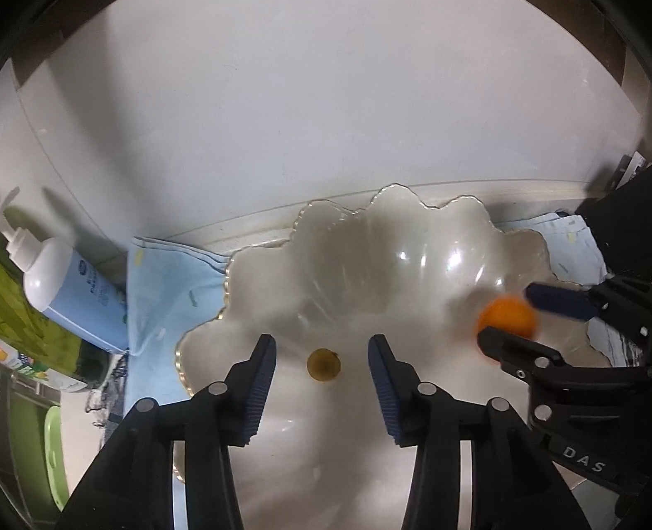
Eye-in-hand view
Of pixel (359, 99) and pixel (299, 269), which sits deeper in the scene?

pixel (299, 269)

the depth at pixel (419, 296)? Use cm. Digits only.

19.0

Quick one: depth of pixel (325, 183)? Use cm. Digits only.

18.3

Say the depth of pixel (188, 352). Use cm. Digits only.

11.8

